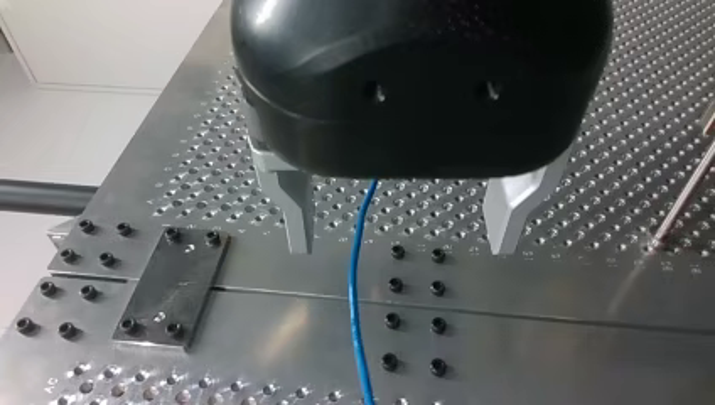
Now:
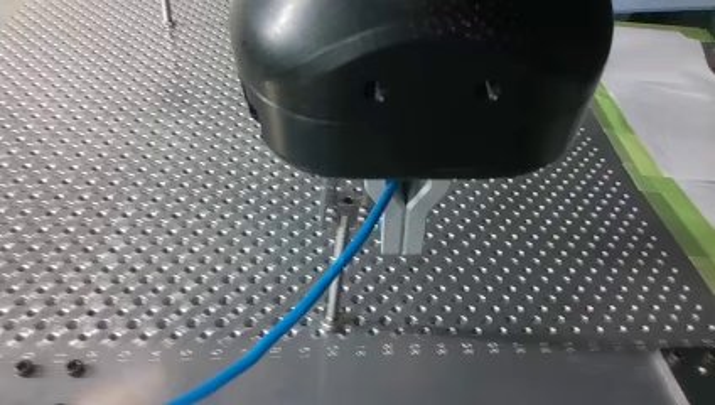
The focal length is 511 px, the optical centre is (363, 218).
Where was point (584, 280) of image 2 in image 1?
out of view
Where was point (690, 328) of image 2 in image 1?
out of view
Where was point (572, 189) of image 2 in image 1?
out of view
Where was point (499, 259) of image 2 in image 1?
out of view
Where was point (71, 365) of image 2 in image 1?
[433, 252]
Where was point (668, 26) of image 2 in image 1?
out of view
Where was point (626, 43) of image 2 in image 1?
out of view
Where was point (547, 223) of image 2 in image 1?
out of view
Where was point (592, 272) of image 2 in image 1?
out of view
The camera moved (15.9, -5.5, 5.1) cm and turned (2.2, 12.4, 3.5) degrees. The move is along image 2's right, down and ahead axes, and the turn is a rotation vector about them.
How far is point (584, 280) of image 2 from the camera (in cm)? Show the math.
Match in image 1: out of view, so can't triangulate
Depth ≈ 44.2 cm
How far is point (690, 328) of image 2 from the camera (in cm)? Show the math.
Match in image 1: out of view, so can't triangulate
Depth ≈ 41.7 cm
